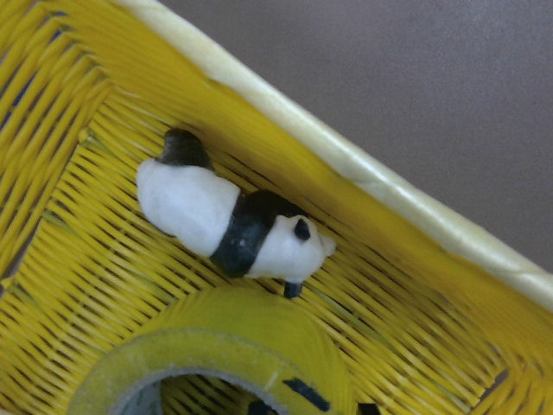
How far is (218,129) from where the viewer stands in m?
0.163

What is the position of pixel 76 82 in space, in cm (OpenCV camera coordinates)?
(-8.6, -5.3, 17.1)

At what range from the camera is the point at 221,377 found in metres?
0.139

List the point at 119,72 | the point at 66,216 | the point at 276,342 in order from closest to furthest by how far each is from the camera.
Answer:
the point at 276,342 < the point at 119,72 < the point at 66,216

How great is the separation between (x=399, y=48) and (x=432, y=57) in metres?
0.015

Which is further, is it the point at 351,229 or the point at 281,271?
the point at 351,229

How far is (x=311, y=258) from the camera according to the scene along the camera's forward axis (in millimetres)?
155

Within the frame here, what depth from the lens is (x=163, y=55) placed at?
0.135 meters

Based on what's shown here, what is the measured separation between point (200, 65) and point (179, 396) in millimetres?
157

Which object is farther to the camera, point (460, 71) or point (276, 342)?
point (460, 71)

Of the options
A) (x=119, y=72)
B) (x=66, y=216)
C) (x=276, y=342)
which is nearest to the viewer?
(x=276, y=342)

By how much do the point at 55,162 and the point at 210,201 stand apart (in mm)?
89

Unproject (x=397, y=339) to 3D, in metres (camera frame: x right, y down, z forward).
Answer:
(0.055, 0.061, 0.181)

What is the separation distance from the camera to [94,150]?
187 mm

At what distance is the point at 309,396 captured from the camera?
5.25 inches

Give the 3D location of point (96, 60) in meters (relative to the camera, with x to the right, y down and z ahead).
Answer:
(-0.076, -0.062, 0.168)

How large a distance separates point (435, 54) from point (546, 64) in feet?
0.155

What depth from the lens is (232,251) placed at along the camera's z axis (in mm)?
147

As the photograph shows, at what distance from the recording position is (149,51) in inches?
5.43

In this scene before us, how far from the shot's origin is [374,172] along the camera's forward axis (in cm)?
11.7

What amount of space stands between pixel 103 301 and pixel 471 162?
18.3cm

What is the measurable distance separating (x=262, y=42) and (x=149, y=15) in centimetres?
7.0
